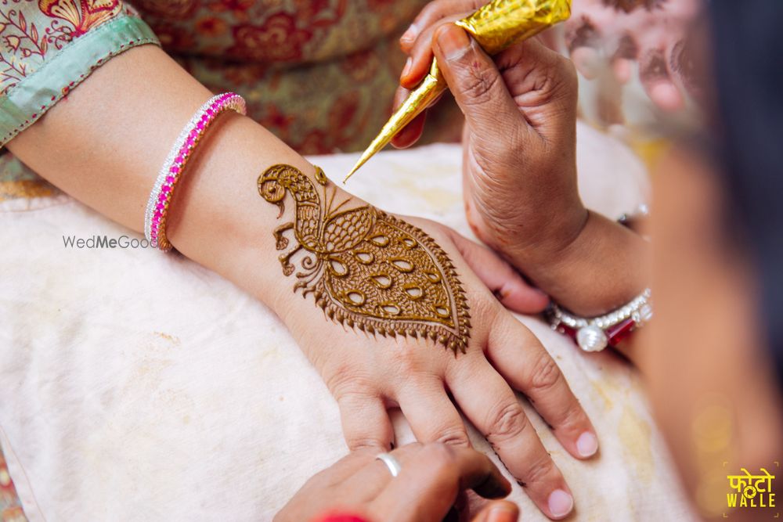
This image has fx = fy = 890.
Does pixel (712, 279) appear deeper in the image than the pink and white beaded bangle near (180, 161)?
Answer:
No.
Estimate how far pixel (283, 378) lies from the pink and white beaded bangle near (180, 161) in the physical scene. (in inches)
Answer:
3.6 inches.
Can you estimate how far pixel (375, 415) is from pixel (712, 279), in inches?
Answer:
5.6 inches.
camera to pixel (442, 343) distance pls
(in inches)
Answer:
13.2 inches.
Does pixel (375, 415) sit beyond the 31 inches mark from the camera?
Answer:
No.
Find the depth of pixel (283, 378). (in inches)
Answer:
13.1 inches.
